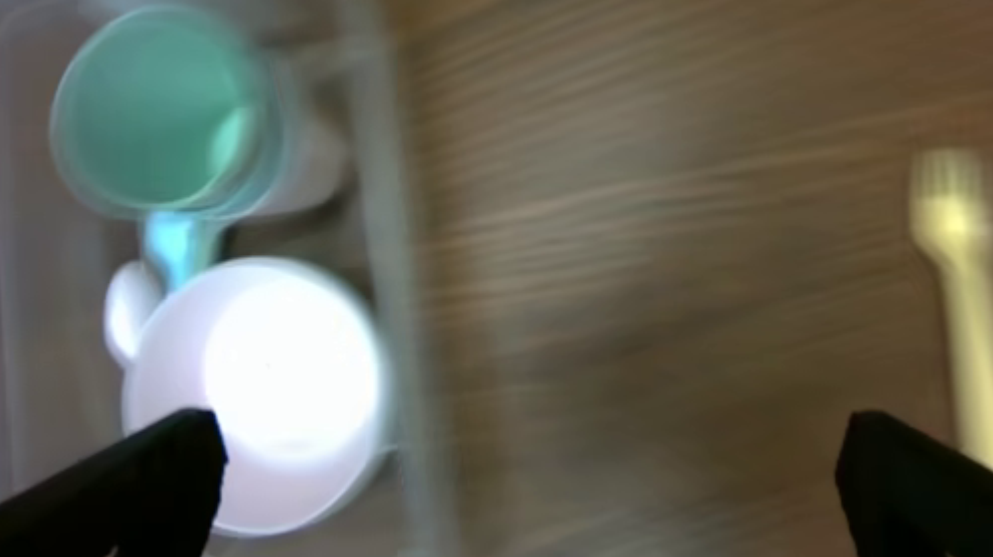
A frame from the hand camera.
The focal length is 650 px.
(1) If someone looks at a mirrored copy of this photo, which side, left or right, should they search for the white cup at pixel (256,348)?
Solution: right
(2) Compared with panning left, does panning the camera right carry less or more chance of the white cup blocking the middle of the view?
Solution: less
